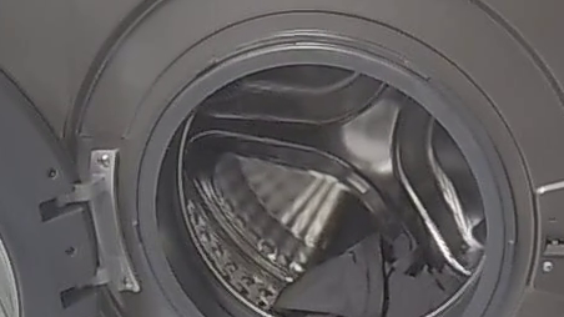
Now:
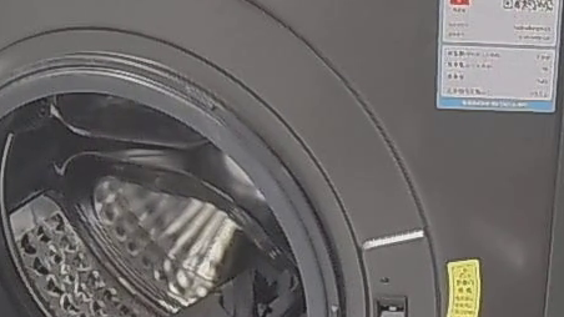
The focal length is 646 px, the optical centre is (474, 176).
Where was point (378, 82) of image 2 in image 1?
[563, 60]
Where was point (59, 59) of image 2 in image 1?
[283, 36]
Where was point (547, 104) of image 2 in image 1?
out of view
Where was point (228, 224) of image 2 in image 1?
[342, 199]
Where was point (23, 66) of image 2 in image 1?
[246, 42]
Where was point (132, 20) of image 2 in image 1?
[357, 6]
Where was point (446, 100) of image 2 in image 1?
out of view
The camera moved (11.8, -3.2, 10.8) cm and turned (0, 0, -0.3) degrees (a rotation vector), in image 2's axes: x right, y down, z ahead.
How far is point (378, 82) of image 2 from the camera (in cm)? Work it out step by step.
Match in image 1: (563, 60)
Lens distortion: small
With the camera's turn undone = (563, 60) rotated by (0, 0, 0.3) degrees = (564, 60)
Disparity in x = 564 − 378 = 186 px
Pixels from centre = 564 − 474 = 90 px
Depth = (focal length × move right − pixels from centre × move ahead) / disparity = (646 × 11.8 − 90 × 10.8) / 186 = (7622.8 − 972) / 186 = 6650.8 / 186 = 35.8 cm
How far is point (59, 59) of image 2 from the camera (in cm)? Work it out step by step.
Match in image 1: (283, 36)
Lens distortion: too large to triangulate
Depth by eye ≈ 36.0 cm
